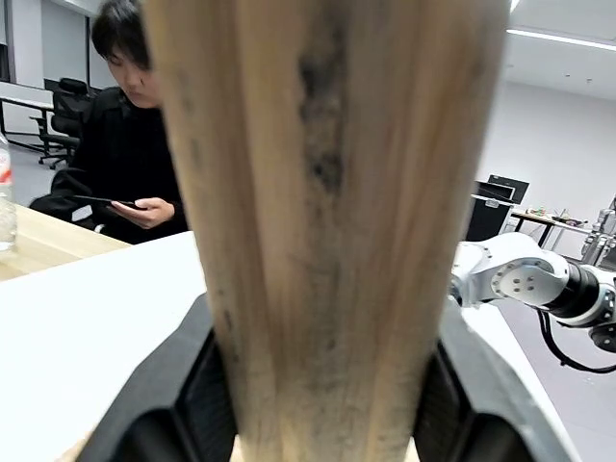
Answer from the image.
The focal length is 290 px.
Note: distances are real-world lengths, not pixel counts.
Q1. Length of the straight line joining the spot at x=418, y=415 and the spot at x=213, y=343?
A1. 4.9 centimetres.

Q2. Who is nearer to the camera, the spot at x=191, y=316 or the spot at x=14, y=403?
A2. The spot at x=191, y=316.

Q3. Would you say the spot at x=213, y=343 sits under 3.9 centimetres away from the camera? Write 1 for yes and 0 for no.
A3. 0

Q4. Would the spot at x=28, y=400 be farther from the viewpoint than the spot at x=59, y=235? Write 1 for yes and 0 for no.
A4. 0

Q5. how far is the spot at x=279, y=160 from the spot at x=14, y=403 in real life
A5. 34.4 centimetres.

